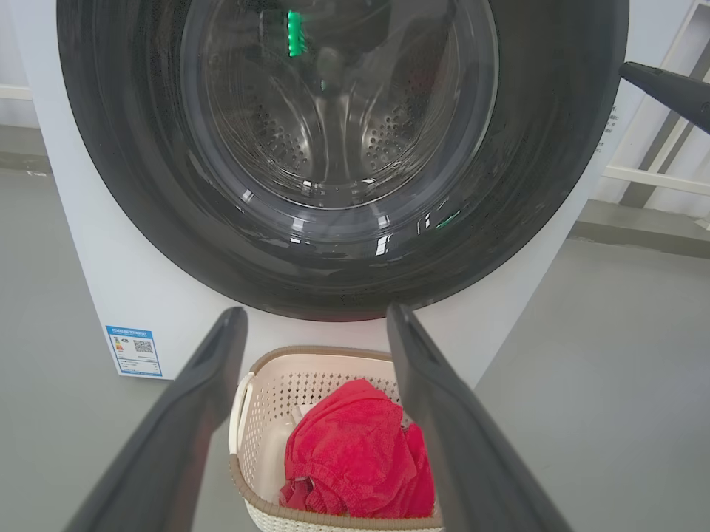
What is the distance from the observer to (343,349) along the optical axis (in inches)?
21.93

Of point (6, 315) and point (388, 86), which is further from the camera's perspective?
point (6, 315)

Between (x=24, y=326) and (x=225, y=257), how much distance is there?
0.579 metres

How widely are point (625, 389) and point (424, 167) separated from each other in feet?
2.454

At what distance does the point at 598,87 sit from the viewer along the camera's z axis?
0.340 m

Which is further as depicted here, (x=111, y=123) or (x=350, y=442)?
(x=350, y=442)

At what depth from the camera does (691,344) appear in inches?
40.11

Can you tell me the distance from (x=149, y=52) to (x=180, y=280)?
10.70 inches

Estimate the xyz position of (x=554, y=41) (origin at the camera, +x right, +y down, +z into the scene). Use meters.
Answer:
(0.170, -0.193, 0.328)

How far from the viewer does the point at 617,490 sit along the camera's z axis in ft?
1.997

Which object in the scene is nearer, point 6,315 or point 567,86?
point 567,86

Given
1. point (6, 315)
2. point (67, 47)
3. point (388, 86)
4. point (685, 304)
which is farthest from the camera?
point (685, 304)

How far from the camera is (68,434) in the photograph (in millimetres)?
498

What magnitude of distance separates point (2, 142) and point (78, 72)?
1.250 metres

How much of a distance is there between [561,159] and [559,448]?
1.782 feet

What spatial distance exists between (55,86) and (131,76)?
9.1 cm

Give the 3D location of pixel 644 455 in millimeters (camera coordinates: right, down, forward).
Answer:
(537, 352, 679)

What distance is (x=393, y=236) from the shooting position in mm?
461

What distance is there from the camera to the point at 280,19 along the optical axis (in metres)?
0.362

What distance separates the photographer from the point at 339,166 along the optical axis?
0.452 m

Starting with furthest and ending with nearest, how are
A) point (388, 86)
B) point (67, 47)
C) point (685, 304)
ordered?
1. point (685, 304)
2. point (388, 86)
3. point (67, 47)

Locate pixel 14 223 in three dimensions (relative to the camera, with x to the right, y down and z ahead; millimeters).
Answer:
(-971, -126, 916)

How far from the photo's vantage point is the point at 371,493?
407 mm
